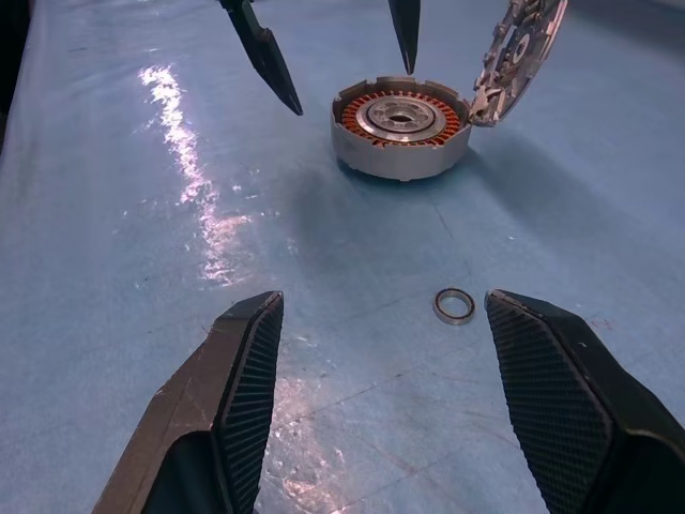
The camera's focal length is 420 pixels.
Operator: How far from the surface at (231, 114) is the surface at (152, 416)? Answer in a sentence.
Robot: The distance is about 31.6 centimeters.
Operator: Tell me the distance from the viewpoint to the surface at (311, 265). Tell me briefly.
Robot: Roughly 22.8 centimeters from the viewpoint.
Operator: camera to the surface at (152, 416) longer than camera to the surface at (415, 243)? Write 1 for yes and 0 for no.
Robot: 0
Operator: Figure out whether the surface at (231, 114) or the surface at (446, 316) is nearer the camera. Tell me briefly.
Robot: The surface at (446, 316), by the look of it.
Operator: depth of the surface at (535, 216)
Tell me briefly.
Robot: About 25.4 centimeters from the camera.
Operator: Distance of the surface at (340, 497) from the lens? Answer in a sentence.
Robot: I'd estimate 15.1 centimeters.
